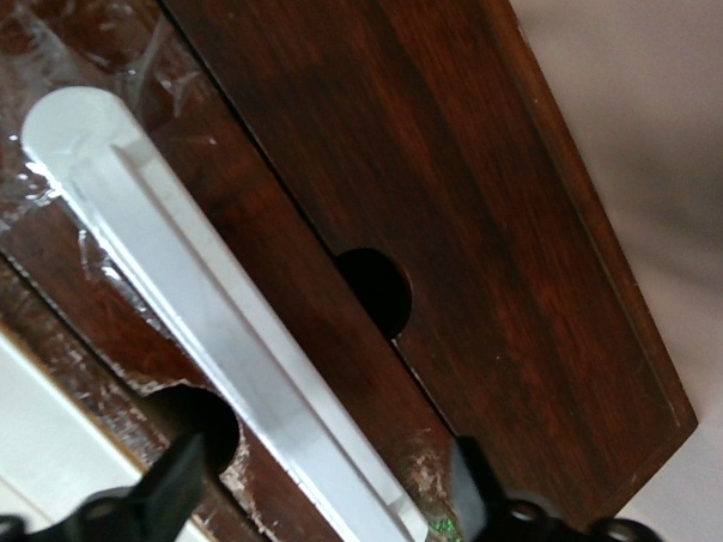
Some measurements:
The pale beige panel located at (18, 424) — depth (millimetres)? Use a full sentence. The camera is separated from the pale beige panel located at (18, 424) by 144 millimeters.
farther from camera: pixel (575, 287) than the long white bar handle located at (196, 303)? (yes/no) yes
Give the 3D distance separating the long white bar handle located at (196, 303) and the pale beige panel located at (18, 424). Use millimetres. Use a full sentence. The direct distance between the long white bar handle located at (196, 303) and the pale beige panel located at (18, 424) works out to 71 millimeters.
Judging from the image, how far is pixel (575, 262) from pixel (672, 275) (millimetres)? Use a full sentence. From pixel (575, 262) to pixel (672, 275) it is 41 millimeters.
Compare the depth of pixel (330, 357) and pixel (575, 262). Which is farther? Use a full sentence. Measured from the camera, the farther of pixel (330, 357) and pixel (575, 262) is pixel (575, 262).
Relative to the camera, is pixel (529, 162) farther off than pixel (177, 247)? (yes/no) yes
